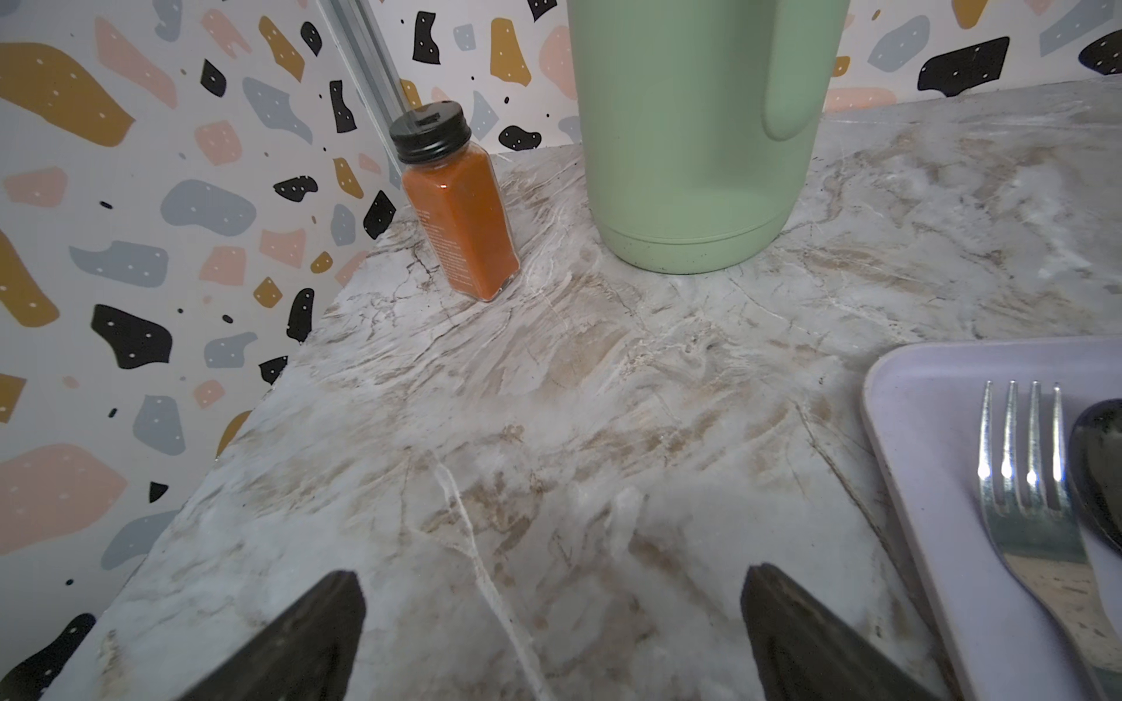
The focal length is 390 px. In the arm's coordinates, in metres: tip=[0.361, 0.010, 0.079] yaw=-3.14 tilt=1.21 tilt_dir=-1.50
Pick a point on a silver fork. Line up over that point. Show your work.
Silver fork: pixel (1018, 519)
Where the gripper would land: (590, 638)
Offset right in the picture ≈ 0.155 m
Offset up in the picture ≈ 0.026 m
Picture right, in the arm's axes = (cos(yaw), sin(yaw)) = (cos(-3.14), sin(-3.14)) = (-1.000, -0.002)
Picture up, in the arm's axes = (-sin(yaw), cos(yaw)) = (0.002, -1.000)
Move = offset right × picture right + offset up × picture up = 0.155 × (-1.000, -0.002) + 0.026 × (0.002, -1.000) = (-0.155, -0.026) m
Goal = tip + move = (0.361, 0.010) + (-0.155, -0.026) = (0.206, -0.016) m
Length of the move = √((-0.155)² + (-0.026)²) = 0.157 m
Lined up already (within 0.02 m)? 0.157 ≥ 0.02, so no
